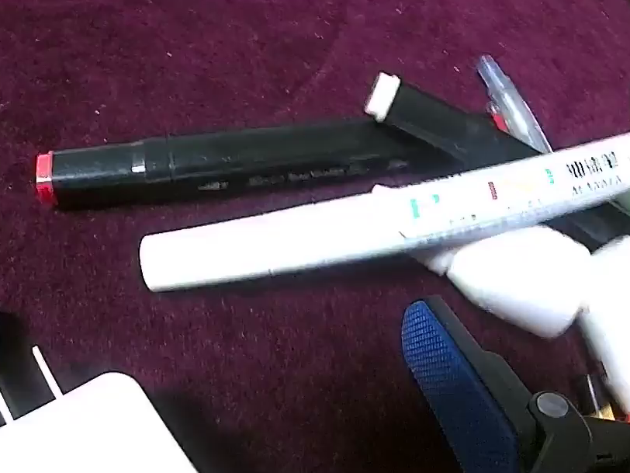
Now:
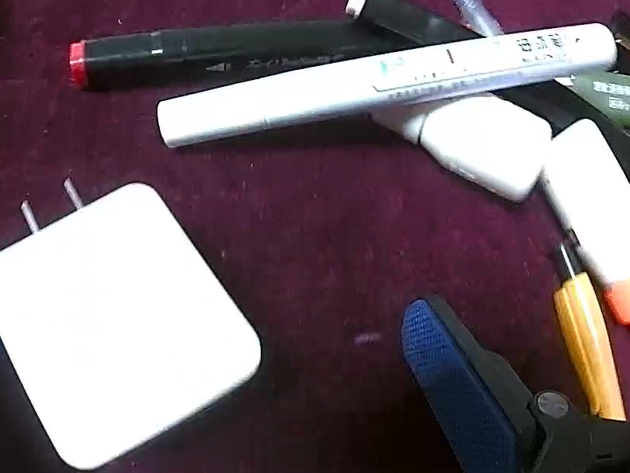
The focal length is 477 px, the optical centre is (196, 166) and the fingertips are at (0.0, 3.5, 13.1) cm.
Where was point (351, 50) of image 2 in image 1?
[369, 160]
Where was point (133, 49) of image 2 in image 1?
[111, 164]
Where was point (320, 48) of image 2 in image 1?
[333, 158]
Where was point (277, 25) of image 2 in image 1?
[282, 129]
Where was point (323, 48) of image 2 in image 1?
[336, 158]
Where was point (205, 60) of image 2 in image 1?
[196, 178]
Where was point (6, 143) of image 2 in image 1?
out of view
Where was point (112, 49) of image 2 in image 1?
[87, 162]
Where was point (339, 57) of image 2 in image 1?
[355, 172]
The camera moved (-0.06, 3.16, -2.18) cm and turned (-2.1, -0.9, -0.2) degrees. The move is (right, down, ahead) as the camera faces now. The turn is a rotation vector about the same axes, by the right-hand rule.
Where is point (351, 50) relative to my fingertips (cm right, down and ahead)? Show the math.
Same point in image 1: (369, 160)
Lens distortion: small
With the camera's turn undone = (369, 160) rotated by (2.1, 0.9, 0.2) degrees = (378, 143)
Disparity in y = 143 − 50 = 93 px
Pixels from centre = 143 − 166 = -23 px
Depth = (focal length × move down − pixels from centre × move ahead) ÷ disparity = (477 × 3.16 − (-23) × (-2.18)) ÷ 93 = (1507.32 − 50.14) ÷ 93 = 1457.18 ÷ 93 = 15.7 cm
Right of the camera ≈ 5.4 cm
Down from the camera ≈ -4.0 cm
From the fingertips = (right, down, depth) − fingertips = (5.4, -4.0, 15.7) − (0.0, 3.5, 13.1) = (5.4, -7.5, 2.6) cm
Between the fingers? no
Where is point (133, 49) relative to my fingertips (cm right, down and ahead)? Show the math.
Same point in image 1: (111, 164)
Lens distortion: small
With the camera's turn undone = (111, 164) rotated by (2.1, 0.9, 0.2) degrees = (119, 146)
Disparity in y = 146 − 49 = 97 px
Pixels from centre = 146 − 166 = -20 px
Depth = (focal length × move down − pixels from centre × move ahead) ÷ disparity = (477 × 3.16 − (-20) × (-2.18)) ÷ 97 = (1507.32 − 43.6) ÷ 97 = 1463.72 ÷ 97 = 15.1 cm
Right of the camera = (x − centre x) × depth ÷ focal length = (133 − 196) × 15.1 ÷ 477 = -2.0 cm
Down from the camera = (y − centre y) × depth ÷ focal length = (49 − 166) × 15.1 ÷ 477 = -3.7 cm
From the fingertips = (right, down, depth) − fingertips = (-2.0, -3.7, 15.1) − (0.0, 3.5, 13.1) = (-2.0, -7.2, 2.0) cm
Between the fingers? no
